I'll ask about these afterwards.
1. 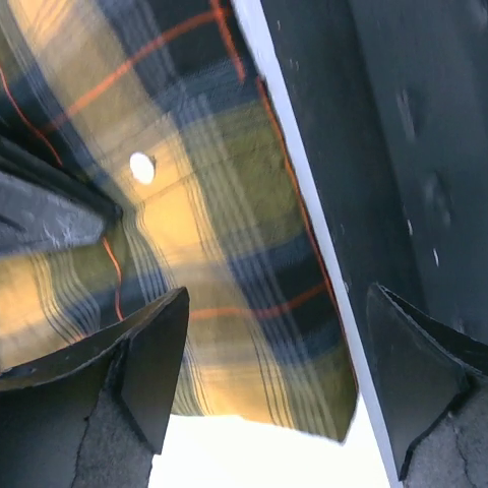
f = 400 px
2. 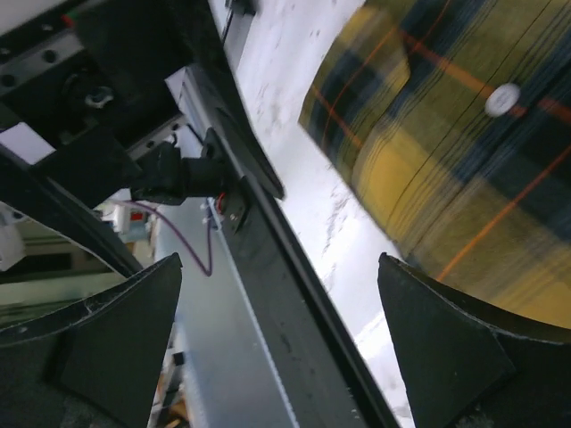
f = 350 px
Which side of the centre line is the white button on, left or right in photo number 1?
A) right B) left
B)

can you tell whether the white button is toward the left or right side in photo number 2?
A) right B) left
A)

